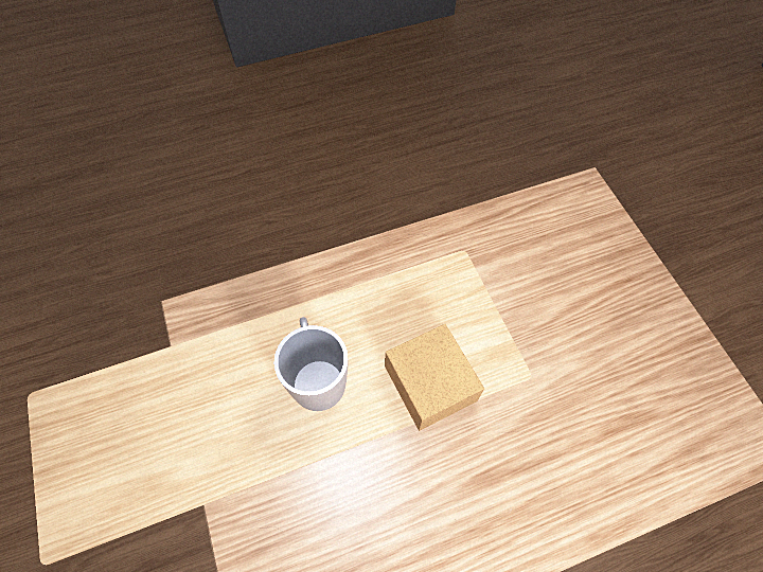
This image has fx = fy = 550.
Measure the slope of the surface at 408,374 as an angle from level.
0 deg
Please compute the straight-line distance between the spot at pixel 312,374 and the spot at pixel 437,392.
18 centimeters
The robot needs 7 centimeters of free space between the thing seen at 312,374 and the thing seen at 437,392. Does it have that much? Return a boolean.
false
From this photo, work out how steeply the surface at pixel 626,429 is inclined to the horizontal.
0 deg
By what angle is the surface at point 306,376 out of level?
0 deg
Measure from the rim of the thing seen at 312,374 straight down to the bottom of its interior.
9 centimeters
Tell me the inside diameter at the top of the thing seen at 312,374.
8 centimeters
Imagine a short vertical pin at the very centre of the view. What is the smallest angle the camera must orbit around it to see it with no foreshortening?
62 deg
